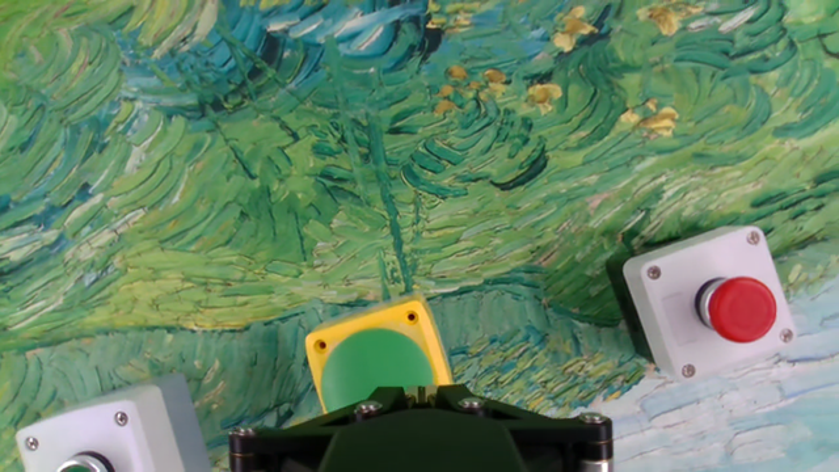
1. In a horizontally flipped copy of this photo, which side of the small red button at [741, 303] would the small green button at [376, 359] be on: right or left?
right
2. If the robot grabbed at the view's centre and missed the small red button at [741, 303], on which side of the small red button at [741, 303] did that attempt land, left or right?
left
